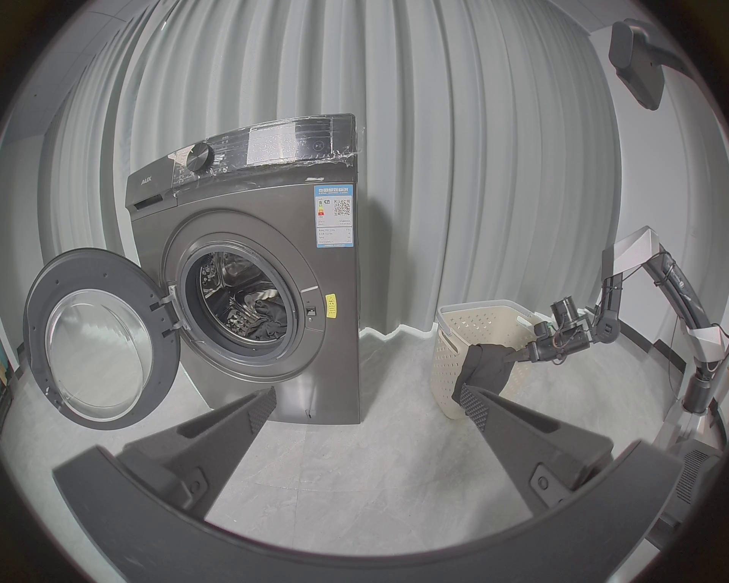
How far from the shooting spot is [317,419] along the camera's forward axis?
572 mm

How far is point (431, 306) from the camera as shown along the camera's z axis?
1035mm

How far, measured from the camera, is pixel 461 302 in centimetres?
101.4

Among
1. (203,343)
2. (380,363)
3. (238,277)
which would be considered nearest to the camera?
(203,343)

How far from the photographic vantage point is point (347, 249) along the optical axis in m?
0.357

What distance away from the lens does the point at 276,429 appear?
1.856 ft

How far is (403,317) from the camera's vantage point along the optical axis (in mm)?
1129

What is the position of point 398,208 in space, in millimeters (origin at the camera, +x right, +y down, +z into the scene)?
(152, -361, 822)

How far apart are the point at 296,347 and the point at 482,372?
475mm

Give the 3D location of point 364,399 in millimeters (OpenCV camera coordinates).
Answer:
(3, 426, 708)

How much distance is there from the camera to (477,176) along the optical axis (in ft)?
2.498

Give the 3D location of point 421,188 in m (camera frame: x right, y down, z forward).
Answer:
(0.273, -0.481, 0.840)

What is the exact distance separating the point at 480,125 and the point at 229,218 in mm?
1066

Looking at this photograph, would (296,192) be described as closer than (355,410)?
Yes

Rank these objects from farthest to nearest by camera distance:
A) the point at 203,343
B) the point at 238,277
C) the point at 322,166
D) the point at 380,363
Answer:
1. the point at 380,363
2. the point at 238,277
3. the point at 203,343
4. the point at 322,166

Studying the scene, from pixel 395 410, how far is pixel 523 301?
3.743 feet

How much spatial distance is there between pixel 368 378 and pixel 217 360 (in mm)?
587

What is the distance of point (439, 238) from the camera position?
0.880 m

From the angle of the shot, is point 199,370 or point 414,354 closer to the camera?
point 199,370

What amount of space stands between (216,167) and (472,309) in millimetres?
854

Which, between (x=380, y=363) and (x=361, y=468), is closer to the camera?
(x=361, y=468)

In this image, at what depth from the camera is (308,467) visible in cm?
45.7

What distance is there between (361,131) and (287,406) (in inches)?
43.36
